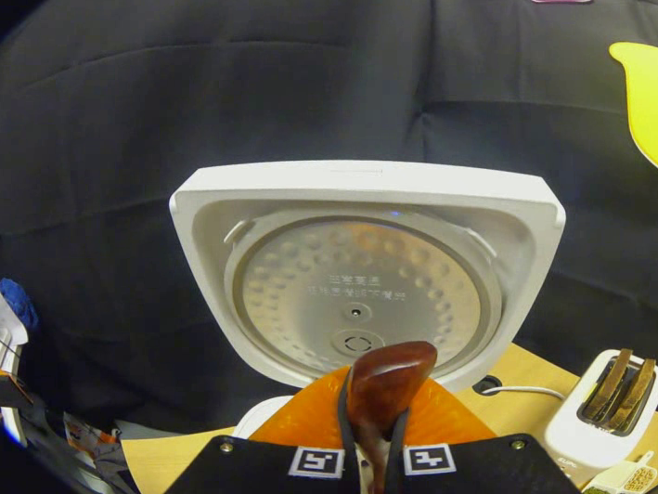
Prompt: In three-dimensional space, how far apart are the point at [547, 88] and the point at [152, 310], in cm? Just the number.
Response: 104.1

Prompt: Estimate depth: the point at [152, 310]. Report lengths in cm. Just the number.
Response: 62.4

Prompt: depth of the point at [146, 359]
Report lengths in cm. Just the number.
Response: 64.5

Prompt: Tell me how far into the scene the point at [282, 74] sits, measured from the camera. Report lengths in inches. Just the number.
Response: 22.4

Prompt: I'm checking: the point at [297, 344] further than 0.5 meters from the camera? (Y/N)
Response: N

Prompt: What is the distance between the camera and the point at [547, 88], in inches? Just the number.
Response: 15.8

